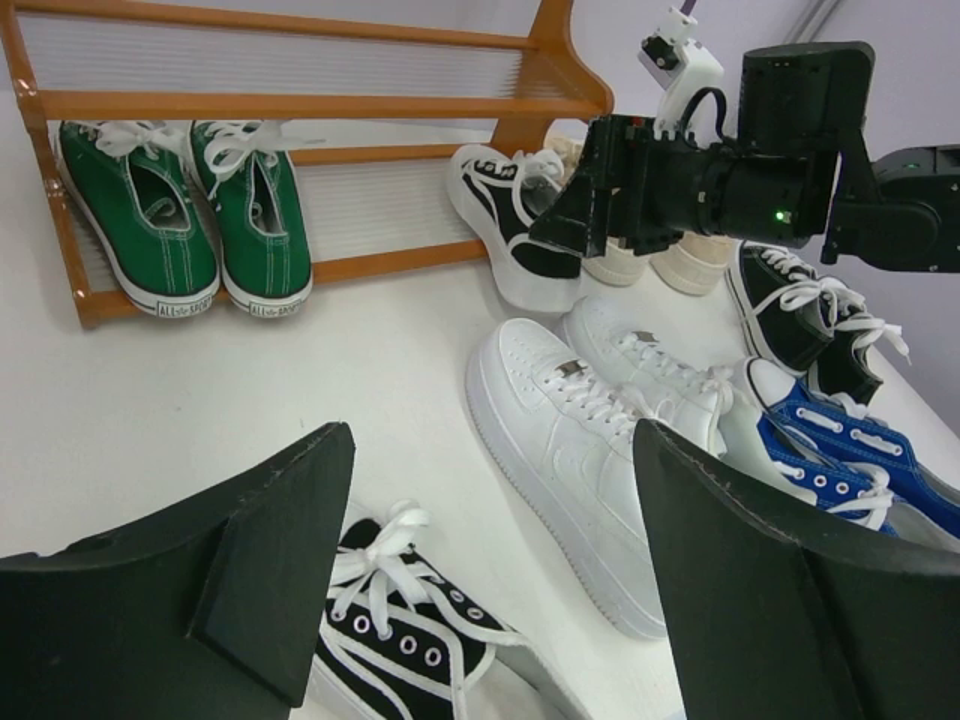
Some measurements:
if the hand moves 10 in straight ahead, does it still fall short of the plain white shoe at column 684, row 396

No

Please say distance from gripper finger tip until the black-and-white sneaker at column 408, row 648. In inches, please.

Approximately 8.2 in

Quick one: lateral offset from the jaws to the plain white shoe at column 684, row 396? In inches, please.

Right 5.9 in

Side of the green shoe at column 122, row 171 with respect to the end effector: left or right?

Left

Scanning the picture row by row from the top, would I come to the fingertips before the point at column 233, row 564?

Yes

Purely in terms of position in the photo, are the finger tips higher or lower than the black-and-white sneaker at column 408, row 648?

Higher

